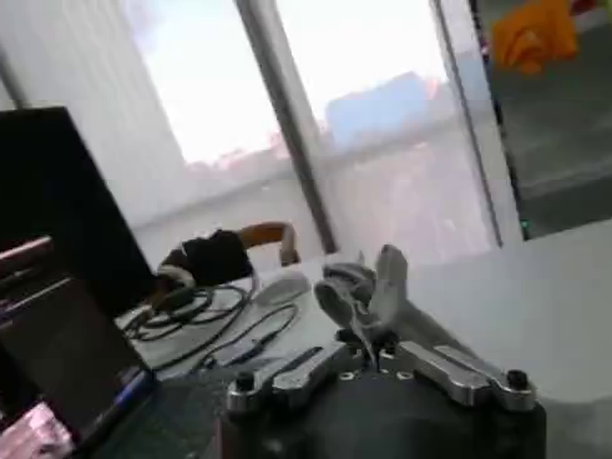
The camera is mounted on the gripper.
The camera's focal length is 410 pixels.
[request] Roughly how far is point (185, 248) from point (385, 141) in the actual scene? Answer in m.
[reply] 0.930
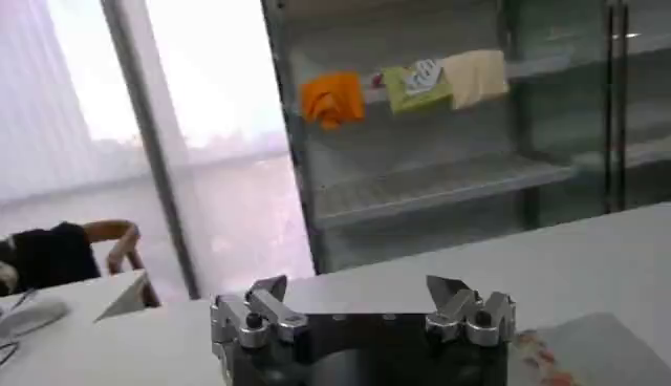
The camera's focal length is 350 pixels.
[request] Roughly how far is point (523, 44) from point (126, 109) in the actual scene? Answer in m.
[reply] 1.741
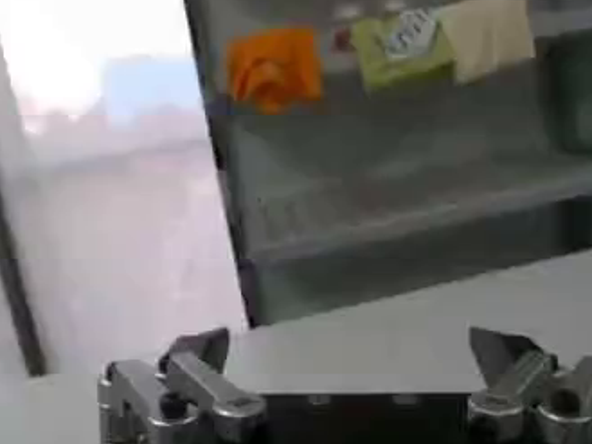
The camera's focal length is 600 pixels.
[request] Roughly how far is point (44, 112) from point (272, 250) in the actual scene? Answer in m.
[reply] 0.915
